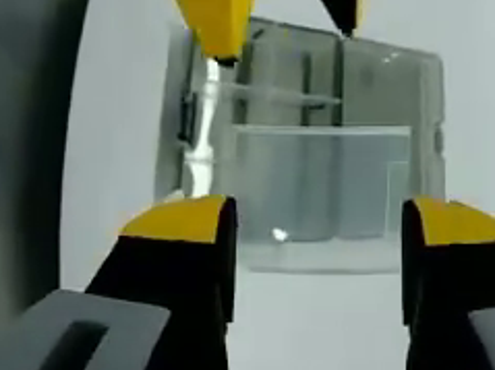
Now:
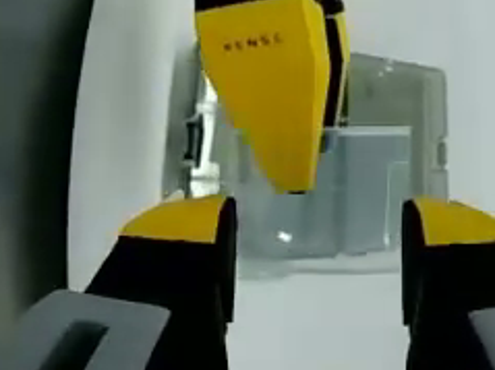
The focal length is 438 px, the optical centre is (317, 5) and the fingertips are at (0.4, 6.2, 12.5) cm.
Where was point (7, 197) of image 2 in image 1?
[4, 190]
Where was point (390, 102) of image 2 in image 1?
[388, 91]
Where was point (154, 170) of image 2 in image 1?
[148, 157]
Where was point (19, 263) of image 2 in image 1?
[16, 258]
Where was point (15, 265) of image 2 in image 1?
[12, 260]
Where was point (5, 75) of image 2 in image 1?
[3, 58]
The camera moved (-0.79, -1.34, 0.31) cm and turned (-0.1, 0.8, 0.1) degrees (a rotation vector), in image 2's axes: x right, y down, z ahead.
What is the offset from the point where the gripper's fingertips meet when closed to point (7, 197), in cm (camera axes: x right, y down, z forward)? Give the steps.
Same point in image 1: (4, 190)
Lens distortion: too large to triangulate
Depth by eye ≈ 21.5 cm
Right of the camera ≈ -20.5 cm
Down from the camera ≈ 12.7 cm
From the fingertips = (right, down, depth) - fingertips = (-20.5, 12.7, 21.5) - (0.4, 6.2, 12.5) = (-20.9, 6.5, 9.0) cm
Would closing now pinch that exact spot? no
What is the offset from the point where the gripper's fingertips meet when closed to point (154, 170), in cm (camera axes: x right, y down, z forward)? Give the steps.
Same point in image 1: (148, 157)
Lens distortion: too large to triangulate
Depth by eye ≈ 28.8 cm
Right of the camera ≈ -11.9 cm
Down from the camera ≈ 12.1 cm
From the fingertips = (right, down, depth) - fingertips = (-11.9, 12.1, 28.8) - (0.4, 6.2, 12.5) = (-12.3, 5.9, 16.3) cm
Would closing now pinch that exact spot? no
